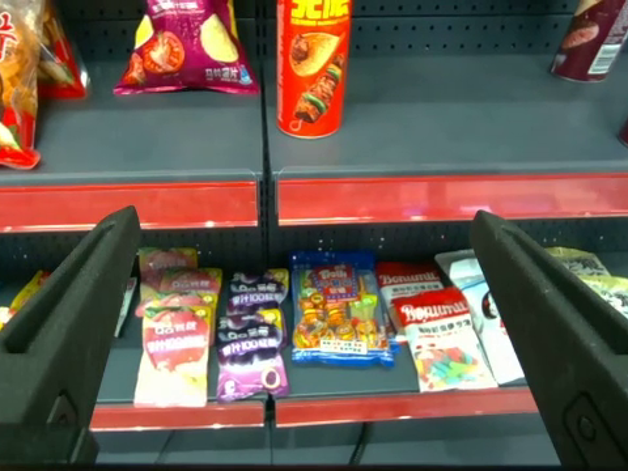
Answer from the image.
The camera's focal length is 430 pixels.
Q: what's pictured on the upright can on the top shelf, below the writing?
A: a wrap and a meat skewer
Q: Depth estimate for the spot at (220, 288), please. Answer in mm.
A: 762mm.
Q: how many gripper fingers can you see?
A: two
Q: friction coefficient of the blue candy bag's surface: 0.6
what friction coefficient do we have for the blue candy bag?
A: 0.6
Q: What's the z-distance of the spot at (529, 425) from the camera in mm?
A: 1087mm.
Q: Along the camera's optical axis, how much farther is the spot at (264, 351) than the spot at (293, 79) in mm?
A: 286mm.
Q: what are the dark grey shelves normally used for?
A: displaying and storing goods
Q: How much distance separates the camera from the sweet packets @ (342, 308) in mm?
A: 737mm.
